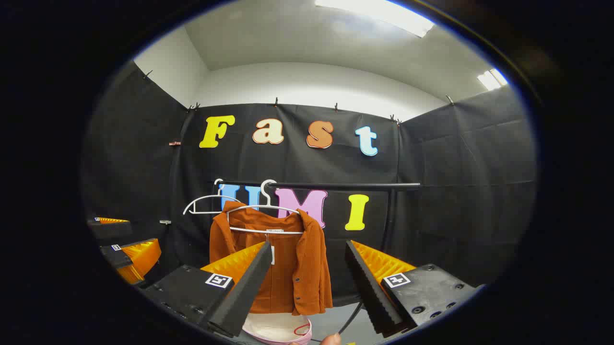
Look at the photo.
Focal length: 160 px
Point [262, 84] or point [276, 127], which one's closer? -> point [276, 127]
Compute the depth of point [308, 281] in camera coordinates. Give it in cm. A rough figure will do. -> 41
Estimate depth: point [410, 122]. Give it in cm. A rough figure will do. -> 123
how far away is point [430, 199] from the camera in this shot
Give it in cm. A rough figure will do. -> 86
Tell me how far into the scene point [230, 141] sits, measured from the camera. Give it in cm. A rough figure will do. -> 100
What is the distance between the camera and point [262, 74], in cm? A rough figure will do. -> 143
